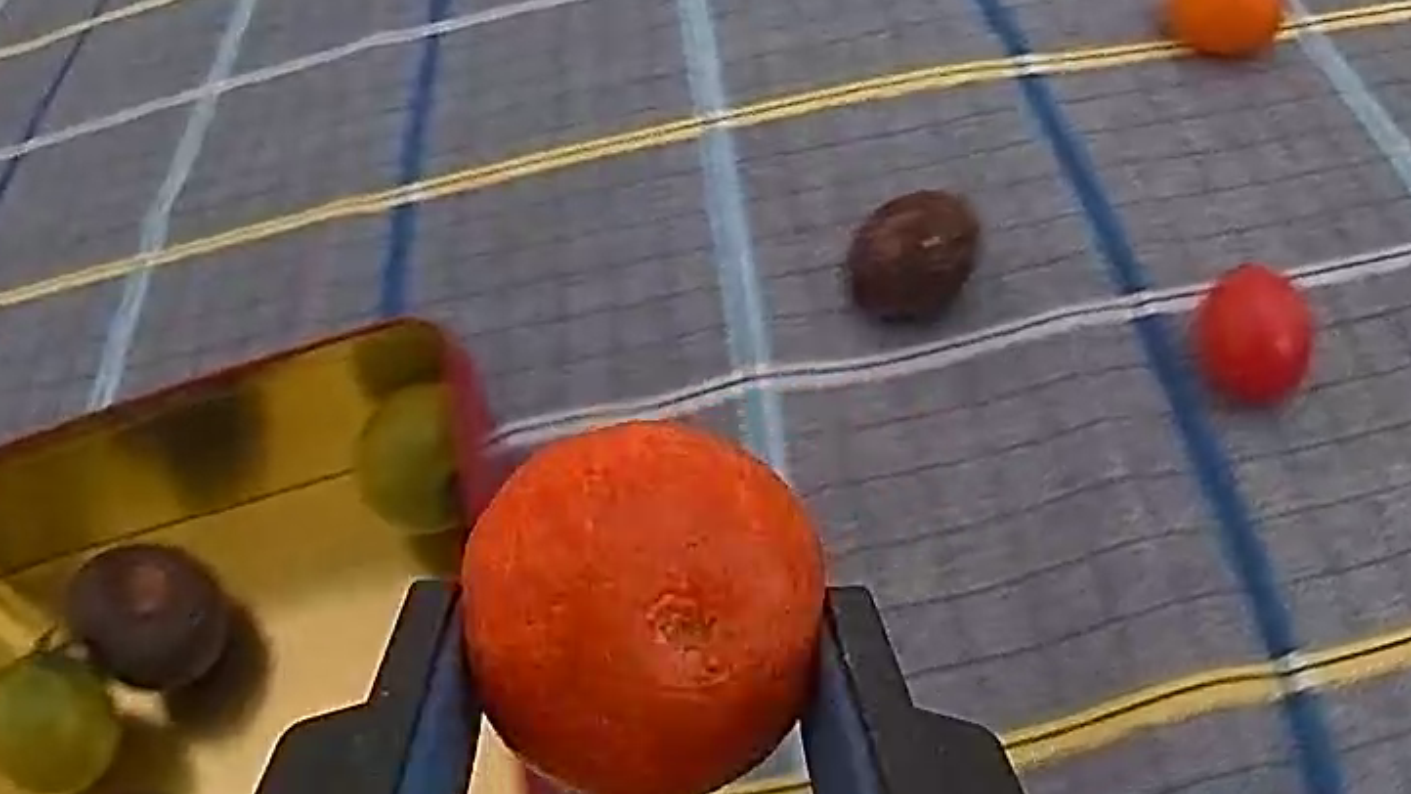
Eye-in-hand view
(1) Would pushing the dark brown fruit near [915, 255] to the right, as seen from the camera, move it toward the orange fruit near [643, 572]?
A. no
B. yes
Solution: A
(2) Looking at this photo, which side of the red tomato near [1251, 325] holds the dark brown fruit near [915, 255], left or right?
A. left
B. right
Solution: A
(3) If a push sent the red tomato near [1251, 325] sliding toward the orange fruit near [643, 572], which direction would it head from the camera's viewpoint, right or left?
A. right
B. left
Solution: B
